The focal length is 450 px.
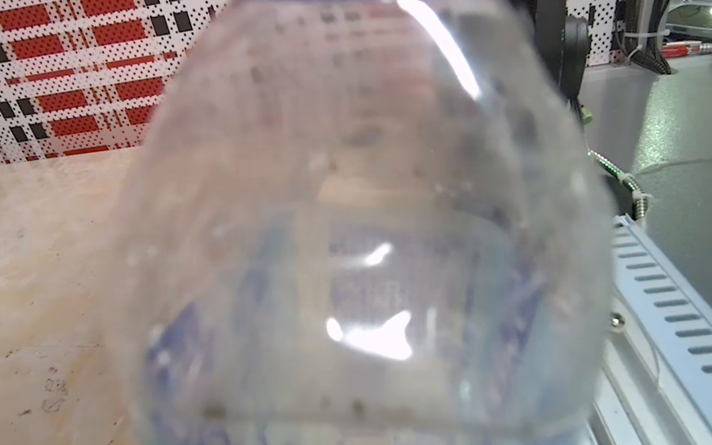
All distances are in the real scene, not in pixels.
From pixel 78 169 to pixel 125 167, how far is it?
69 millimetres

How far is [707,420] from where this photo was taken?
18.8cm

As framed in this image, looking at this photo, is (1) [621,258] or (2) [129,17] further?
(2) [129,17]

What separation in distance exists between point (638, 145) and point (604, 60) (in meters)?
0.249

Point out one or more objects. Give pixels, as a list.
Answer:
- clear bottle (360, 254)

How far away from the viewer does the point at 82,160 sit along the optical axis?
602mm

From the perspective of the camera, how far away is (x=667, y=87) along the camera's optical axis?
0.512 meters

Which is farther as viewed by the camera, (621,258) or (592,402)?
(621,258)

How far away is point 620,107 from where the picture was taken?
483 millimetres

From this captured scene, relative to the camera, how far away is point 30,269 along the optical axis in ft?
1.284

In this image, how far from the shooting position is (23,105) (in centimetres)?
64.7

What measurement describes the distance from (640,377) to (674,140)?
0.920 feet

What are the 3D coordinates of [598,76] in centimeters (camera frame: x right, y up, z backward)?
(30.8, 17.2, -57.4)

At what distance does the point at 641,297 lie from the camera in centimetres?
25.1

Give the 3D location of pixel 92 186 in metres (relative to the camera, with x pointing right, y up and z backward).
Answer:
(-0.300, 0.038, -0.523)

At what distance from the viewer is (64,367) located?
0.918ft

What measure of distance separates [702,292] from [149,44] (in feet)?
2.073

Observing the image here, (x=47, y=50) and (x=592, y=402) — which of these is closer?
(x=592, y=402)
